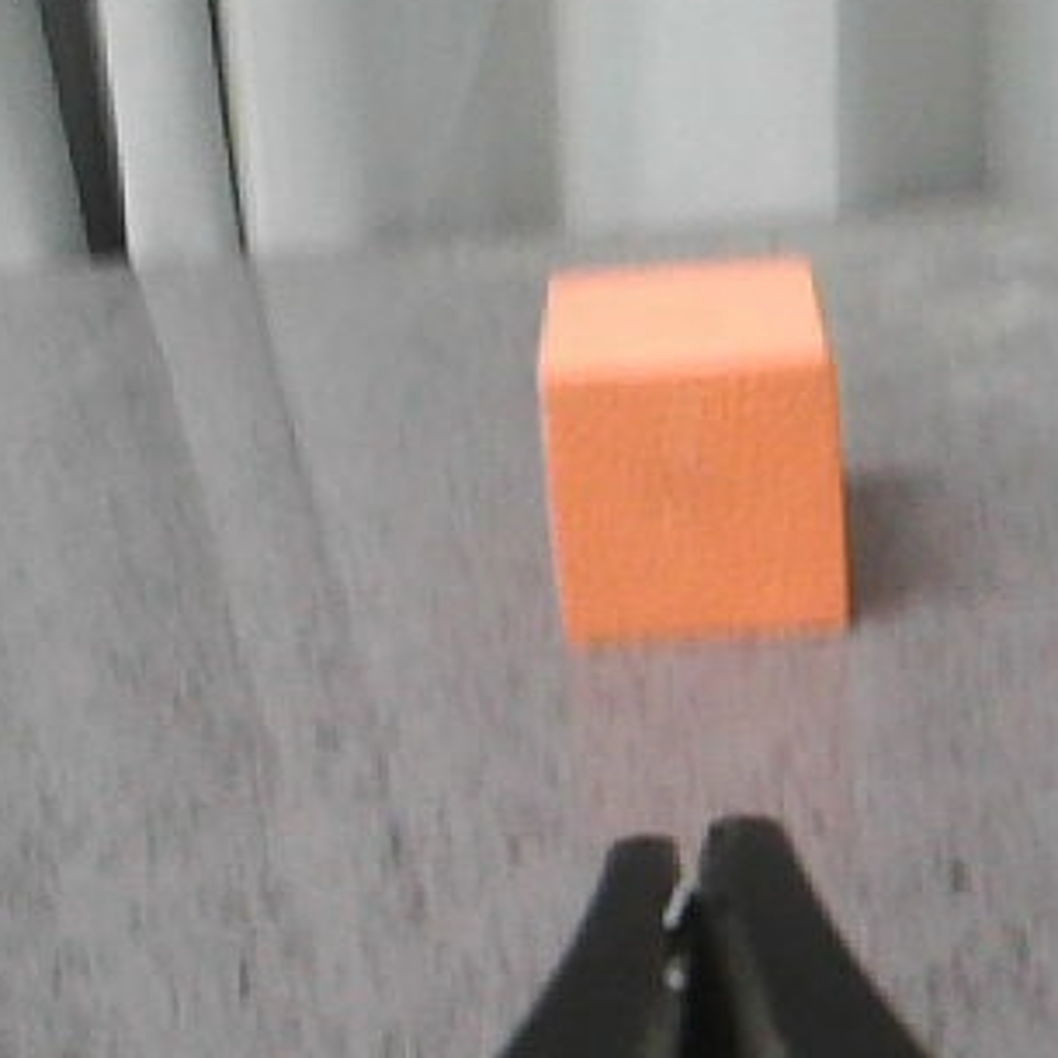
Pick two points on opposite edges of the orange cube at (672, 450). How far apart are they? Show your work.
Actual size ≈ 5.7 cm
Edges: (551, 458), (838, 441)
Size in pixels = sqrt((838 - 551)^2 + (458 - 441)^2) = 288 px
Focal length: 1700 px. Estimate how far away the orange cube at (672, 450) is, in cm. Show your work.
Distance = focal length * actual size / size in pixels = 1700 * 5.7 / 288 = 33.6 cm
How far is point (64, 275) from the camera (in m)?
0.642
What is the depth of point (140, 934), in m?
0.278
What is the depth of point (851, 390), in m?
0.488
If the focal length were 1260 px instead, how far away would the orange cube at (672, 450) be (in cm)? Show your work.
Distance = focal length * actual size / size in pixels = 1260 * 5.7 / 288 = 24.9 cm
